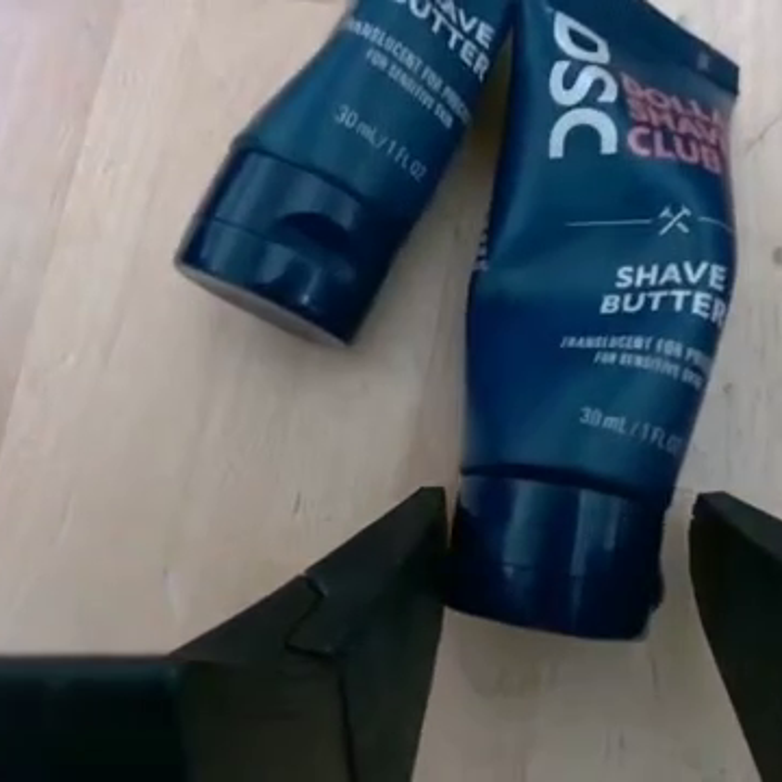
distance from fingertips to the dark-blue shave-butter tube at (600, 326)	3 cm
